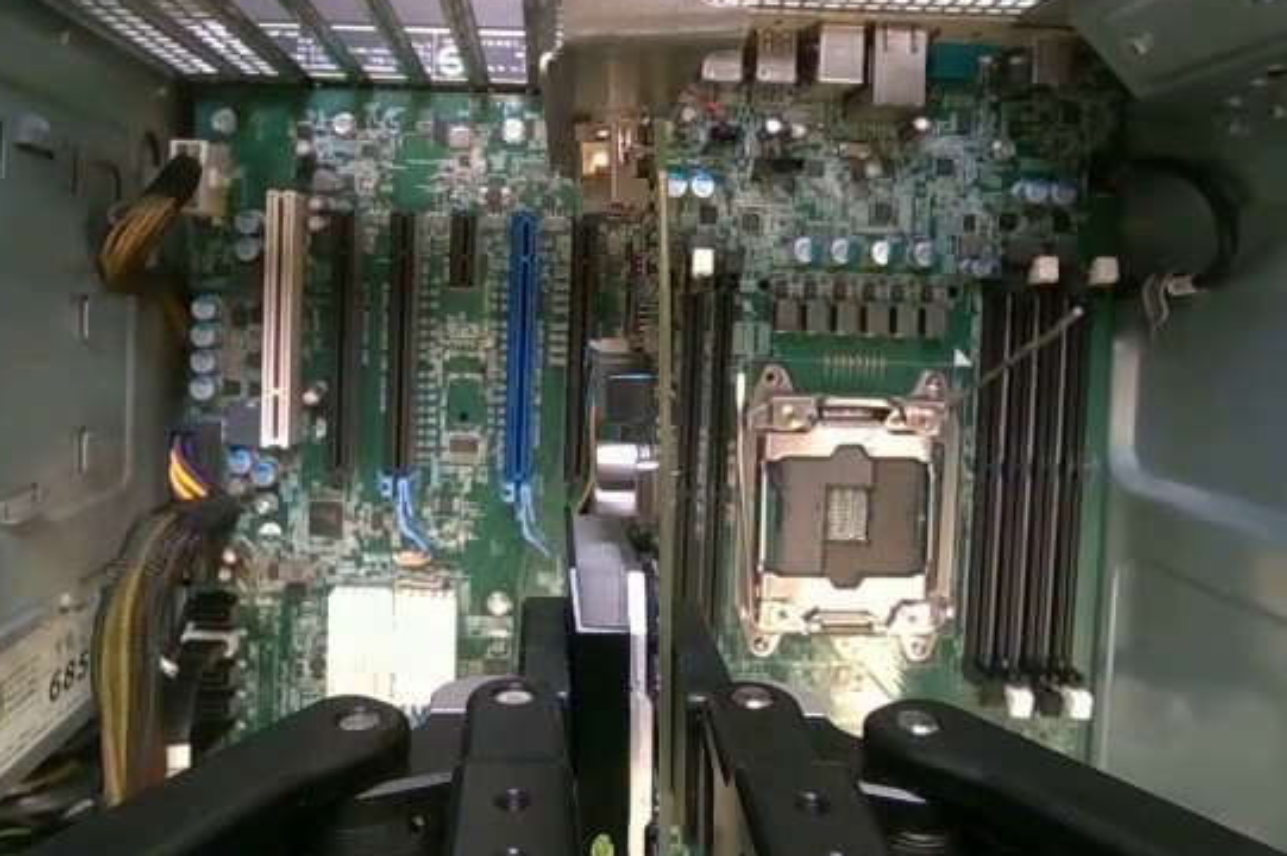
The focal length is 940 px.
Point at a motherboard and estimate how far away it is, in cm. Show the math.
Pixel: (419, 305)
Opposite edges: (192, 376), (1103, 399)
Size in pixels = √((1103 − 192)² + (399 − 376)²) = 911 px
Actual size ≈ 31.5 cm
Depth = focal length × actual size / size in pixels = 940 × 31.5 / 911 = 32.5 cm
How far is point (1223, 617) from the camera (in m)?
0.271
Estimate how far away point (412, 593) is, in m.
0.325
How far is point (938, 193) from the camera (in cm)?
32.3
